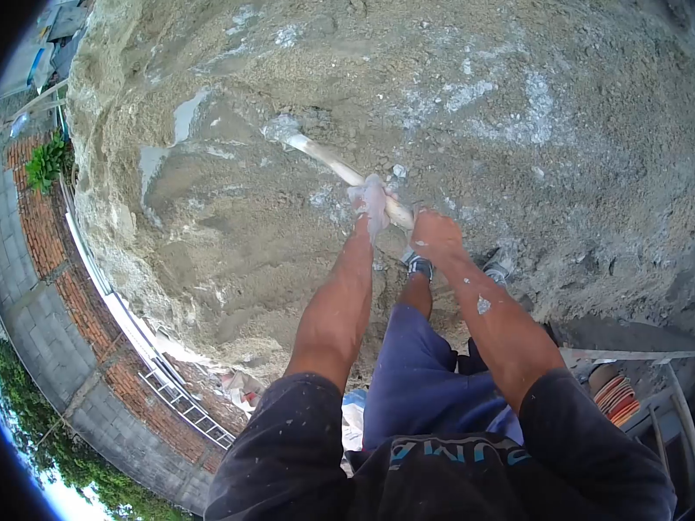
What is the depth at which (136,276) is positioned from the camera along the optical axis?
2.603 ft

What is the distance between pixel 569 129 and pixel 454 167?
1.261ft

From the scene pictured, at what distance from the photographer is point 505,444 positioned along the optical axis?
203 mm

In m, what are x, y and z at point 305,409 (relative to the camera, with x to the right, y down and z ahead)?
(-0.042, 0.139, 0.220)

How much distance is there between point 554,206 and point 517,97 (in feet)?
1.042

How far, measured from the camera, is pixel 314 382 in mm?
249

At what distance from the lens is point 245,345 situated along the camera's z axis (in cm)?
84.5

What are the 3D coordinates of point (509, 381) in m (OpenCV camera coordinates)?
(0.182, 0.143, 0.243)

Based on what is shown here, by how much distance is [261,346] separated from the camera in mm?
881

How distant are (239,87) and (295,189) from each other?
1.347ft

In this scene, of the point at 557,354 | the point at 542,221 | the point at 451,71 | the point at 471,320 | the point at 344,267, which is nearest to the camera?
the point at 557,354

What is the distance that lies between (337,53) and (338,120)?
0.208 metres

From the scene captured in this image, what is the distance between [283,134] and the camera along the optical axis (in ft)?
2.100

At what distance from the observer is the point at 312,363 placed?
0.901 ft

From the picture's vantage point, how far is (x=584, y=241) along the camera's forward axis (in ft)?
1.958

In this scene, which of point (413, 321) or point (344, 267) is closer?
point (344, 267)

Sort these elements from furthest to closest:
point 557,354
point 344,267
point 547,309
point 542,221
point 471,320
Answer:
point 547,309 → point 542,221 → point 344,267 → point 471,320 → point 557,354

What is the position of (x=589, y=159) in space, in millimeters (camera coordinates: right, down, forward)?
(598, -251, 421)

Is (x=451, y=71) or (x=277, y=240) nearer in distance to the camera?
(x=451, y=71)

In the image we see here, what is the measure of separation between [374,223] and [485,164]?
0.447 m

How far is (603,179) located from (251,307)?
1.116 metres

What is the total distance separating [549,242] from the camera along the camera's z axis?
619 millimetres

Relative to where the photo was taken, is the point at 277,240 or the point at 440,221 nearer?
the point at 440,221
